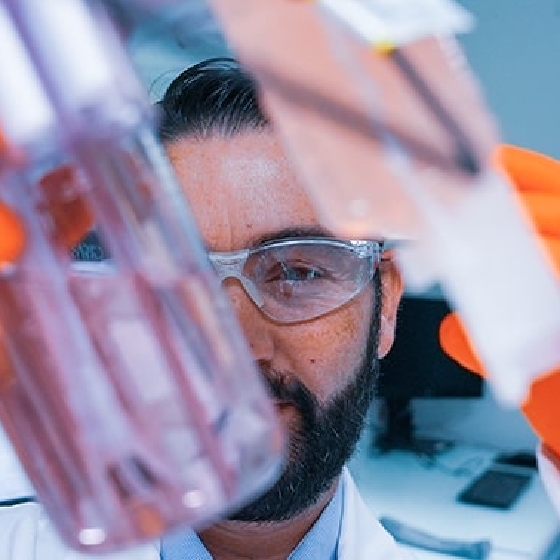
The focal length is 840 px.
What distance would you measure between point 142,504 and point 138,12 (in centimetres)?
20

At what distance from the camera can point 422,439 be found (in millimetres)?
3243

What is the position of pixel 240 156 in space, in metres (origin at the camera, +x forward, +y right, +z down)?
(0.83, -0.04, -0.12)

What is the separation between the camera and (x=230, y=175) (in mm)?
820

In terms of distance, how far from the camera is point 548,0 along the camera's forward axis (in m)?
3.29

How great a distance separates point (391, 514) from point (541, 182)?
2.04 meters

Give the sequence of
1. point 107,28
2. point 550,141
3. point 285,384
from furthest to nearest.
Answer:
point 550,141, point 285,384, point 107,28

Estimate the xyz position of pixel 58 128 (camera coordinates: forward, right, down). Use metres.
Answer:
(0.29, -0.08, -0.05)

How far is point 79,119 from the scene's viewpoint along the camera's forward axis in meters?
0.29

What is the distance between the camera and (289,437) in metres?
0.81

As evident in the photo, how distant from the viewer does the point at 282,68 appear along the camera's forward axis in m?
0.32

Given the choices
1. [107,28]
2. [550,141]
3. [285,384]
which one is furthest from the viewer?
[550,141]

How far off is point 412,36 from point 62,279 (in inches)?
6.5

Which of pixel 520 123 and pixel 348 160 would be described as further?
pixel 520 123

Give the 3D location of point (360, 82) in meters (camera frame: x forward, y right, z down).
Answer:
(0.32, 0.03, -0.07)

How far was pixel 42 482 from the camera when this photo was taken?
1.16 feet

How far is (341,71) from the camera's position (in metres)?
0.32

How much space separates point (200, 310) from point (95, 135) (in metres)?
0.09

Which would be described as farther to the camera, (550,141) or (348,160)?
(550,141)

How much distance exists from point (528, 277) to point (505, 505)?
93.7 inches

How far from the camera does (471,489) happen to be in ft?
8.74

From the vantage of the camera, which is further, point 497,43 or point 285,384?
point 497,43

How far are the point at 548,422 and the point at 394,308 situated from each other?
1.53ft
